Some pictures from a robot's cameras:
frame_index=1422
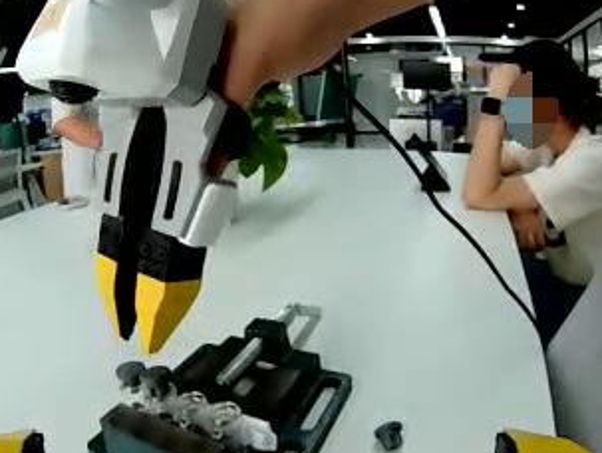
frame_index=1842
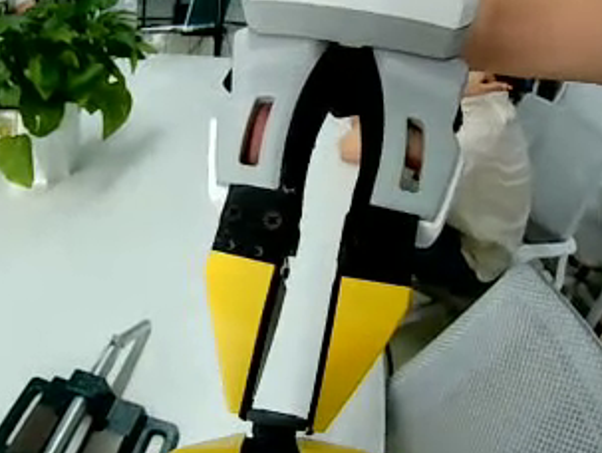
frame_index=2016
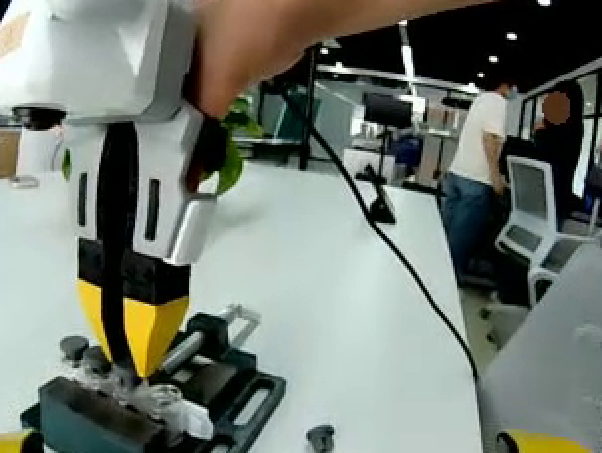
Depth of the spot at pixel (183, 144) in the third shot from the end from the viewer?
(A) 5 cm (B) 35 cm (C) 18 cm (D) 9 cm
C
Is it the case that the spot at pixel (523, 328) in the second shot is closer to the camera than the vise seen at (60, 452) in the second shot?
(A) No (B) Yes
A
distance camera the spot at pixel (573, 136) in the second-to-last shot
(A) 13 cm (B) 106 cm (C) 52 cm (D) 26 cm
B
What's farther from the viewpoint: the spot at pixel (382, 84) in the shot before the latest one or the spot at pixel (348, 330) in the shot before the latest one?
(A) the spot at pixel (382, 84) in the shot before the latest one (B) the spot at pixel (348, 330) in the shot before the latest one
A
